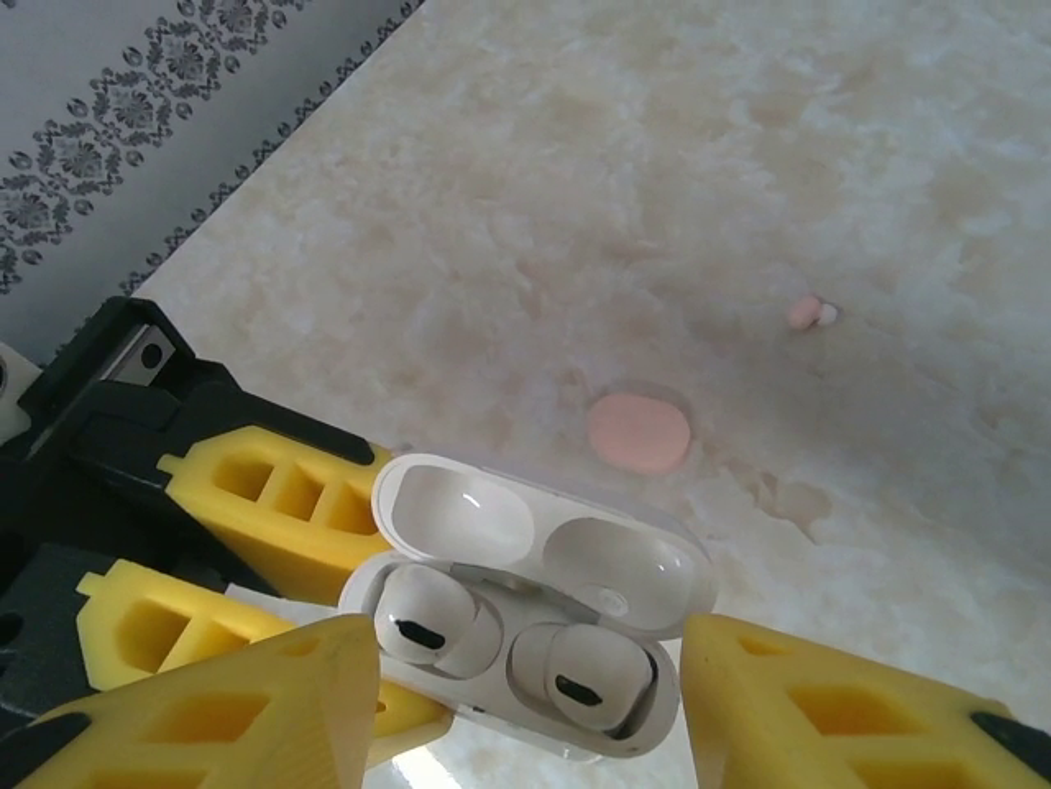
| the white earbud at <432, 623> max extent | 2 cm |
